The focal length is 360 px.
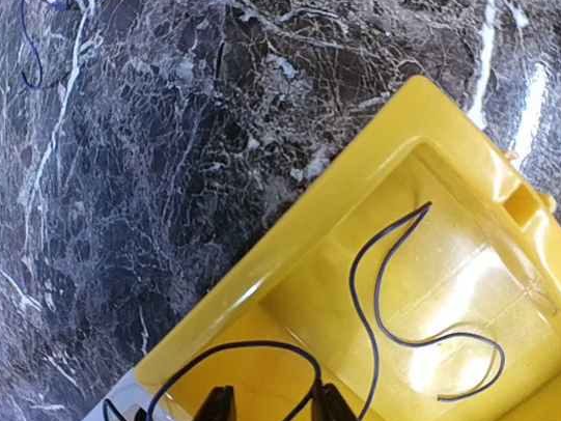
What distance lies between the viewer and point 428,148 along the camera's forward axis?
0.220 ft

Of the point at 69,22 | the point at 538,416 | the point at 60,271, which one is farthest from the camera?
the point at 60,271

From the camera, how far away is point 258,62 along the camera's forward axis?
151 mm

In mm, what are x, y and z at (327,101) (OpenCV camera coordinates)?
(20, -46, 145)

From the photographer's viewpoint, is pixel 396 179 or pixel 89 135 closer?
pixel 396 179

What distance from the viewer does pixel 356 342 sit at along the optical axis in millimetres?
157

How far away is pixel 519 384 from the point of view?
0.136 m

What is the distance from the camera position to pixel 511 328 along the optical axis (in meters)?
0.133

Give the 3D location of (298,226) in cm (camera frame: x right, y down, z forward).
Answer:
(0.4, 0.3, 7.7)

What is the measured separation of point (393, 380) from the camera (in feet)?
0.505

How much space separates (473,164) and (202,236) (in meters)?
0.137

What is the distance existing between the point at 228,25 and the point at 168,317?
16.0 cm

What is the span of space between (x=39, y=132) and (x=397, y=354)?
0.835ft

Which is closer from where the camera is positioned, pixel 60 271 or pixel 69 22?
pixel 69 22

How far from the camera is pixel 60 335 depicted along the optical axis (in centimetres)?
23.3

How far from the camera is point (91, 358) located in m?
0.225

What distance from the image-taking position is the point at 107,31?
0.561 feet

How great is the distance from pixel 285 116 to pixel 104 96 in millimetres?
109

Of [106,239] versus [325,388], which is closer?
[325,388]

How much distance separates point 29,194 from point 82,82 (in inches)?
3.79

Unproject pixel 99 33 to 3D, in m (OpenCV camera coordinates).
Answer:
(-0.106, -0.105, 0.173)

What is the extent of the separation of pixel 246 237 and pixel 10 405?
0.428m

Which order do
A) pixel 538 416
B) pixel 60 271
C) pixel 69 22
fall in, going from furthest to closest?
pixel 60 271 → pixel 69 22 → pixel 538 416
